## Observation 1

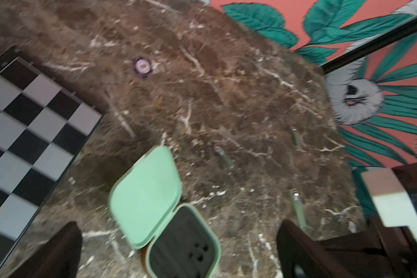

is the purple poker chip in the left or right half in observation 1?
left
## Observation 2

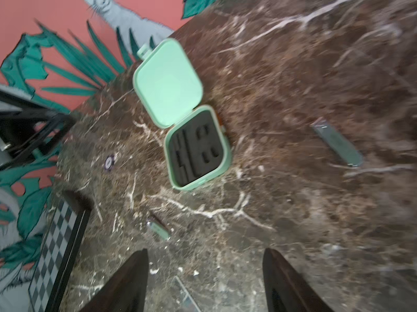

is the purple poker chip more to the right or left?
left
